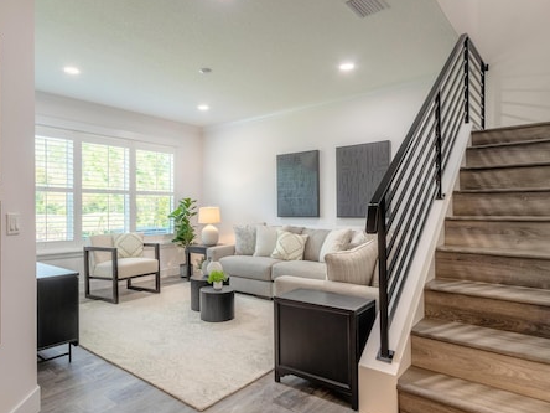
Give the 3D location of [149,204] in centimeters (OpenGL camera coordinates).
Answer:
(-207, 4, -596)

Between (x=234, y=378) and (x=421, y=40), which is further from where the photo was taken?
(x=421, y=40)

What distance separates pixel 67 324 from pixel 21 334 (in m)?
0.83

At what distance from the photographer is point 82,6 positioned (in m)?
2.65

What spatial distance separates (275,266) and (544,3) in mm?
3938

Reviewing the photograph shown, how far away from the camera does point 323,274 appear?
4187 mm

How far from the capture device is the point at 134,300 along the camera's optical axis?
459 cm

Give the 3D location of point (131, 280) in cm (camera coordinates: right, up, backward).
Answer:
(-218, -113, -549)

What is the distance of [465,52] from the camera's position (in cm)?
326

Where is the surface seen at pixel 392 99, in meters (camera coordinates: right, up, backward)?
(1.48, 1.36, -4.72)

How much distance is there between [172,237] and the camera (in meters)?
6.26

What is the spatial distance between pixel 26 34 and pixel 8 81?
14.3 inches

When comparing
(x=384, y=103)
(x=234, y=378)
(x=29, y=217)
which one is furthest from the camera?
(x=384, y=103)

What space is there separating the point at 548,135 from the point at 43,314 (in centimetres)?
400

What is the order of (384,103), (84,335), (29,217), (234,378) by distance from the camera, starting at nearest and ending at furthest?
1. (29,217)
2. (234,378)
3. (84,335)
4. (384,103)

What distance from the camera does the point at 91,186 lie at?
522cm

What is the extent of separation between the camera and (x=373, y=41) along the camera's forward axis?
3.35m

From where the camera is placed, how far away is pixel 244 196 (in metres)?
6.28

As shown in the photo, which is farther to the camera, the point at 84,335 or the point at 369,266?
the point at 84,335

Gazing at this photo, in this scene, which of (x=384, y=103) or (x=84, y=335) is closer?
(x=84, y=335)

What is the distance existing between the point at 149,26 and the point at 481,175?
2816mm

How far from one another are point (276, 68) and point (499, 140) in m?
2.22

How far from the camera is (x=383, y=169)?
4.74m
